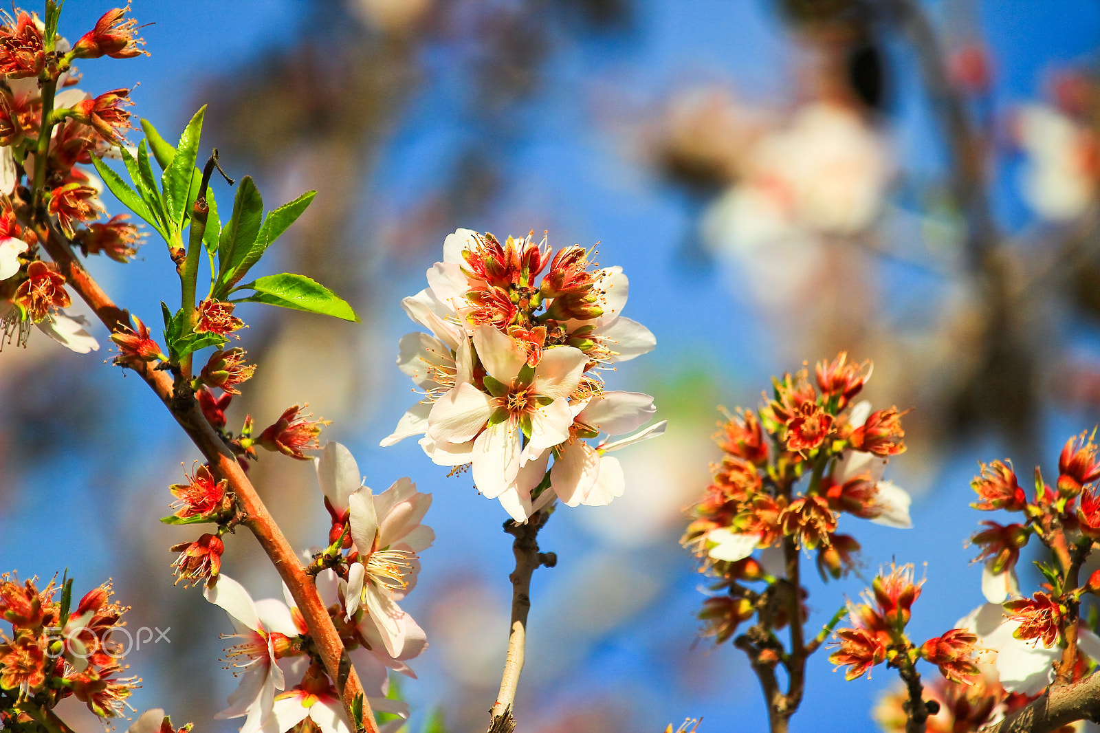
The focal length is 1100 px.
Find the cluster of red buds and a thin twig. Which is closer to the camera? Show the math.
Cluster of red buds: at (775, 472), depth ≈ 30.9 cm
Thin twig: at (518, 612), depth ≈ 25.6 cm
Comparison: 25.6 < 30.9
Answer: thin twig
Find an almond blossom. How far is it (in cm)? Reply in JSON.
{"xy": [377, 544], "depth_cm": 26.2}
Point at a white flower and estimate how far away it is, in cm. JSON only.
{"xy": [509, 415], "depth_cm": 25.5}
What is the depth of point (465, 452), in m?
0.256
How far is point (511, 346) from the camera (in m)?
0.245
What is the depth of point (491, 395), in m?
0.255
